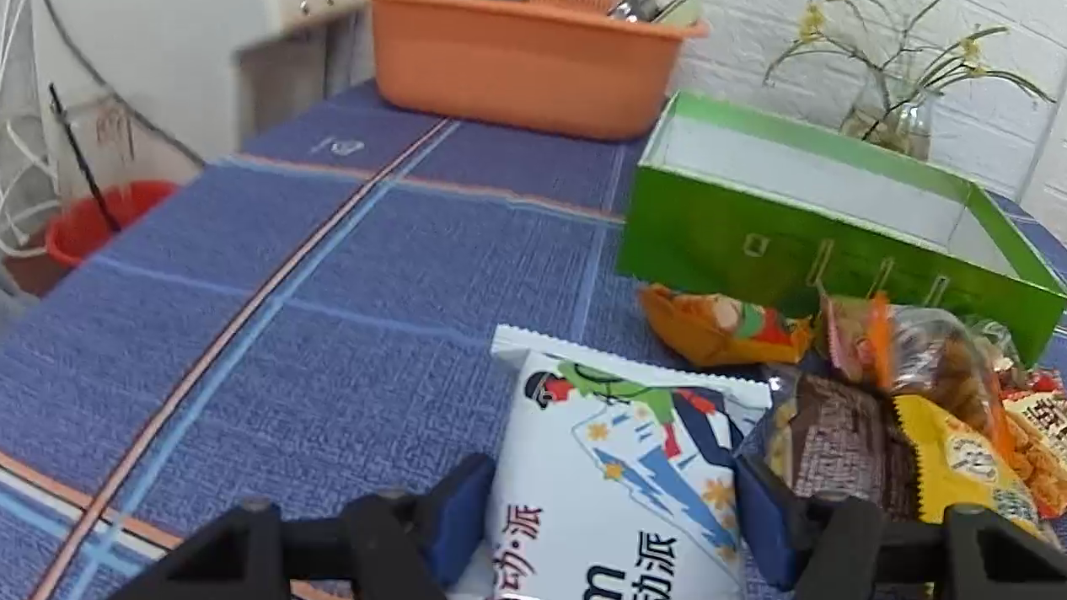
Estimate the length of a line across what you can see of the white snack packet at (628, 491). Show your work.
Real span ≈ 5.2 cm
Endpoints: (493, 484), (735, 497)
Apparent span = √((735 - 493)² + (497 - 484)²) = 242 px
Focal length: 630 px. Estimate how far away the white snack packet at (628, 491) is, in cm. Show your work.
Depth = focal length · real span / apparent span = 630 · 5.2 / 242 = 13.5 cm
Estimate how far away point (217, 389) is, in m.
0.226
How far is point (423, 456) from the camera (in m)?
0.228
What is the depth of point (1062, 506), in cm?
20.0
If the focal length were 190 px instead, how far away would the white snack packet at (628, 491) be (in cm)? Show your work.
Depth = focal length · real span / apparent span = 190 · 5.2 / 242 = 4.1 cm
